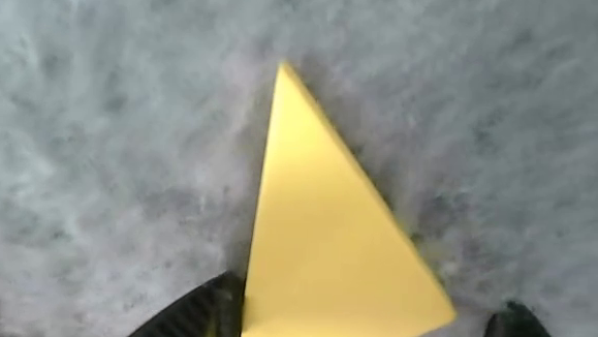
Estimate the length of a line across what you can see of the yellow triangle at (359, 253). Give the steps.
Actual size ≈ 3.8 cm
Edge pixels: (252, 239), (425, 263)
Size in pixels = sqrt((425 - 252)^2 + (263 - 239)^2) = 175 px
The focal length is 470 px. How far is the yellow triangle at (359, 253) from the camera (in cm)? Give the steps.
Distance = focal length * actual size / size in pixels = 470 * 3.8 / 175 = 10.2 cm
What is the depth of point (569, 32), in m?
0.09
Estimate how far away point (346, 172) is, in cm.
9.4
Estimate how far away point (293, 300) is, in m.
0.11
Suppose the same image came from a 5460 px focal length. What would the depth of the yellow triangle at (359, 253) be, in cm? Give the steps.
Distance = focal length * actual size / size in pixels = 5460 * 3.8 / 175 = 118.6 cm
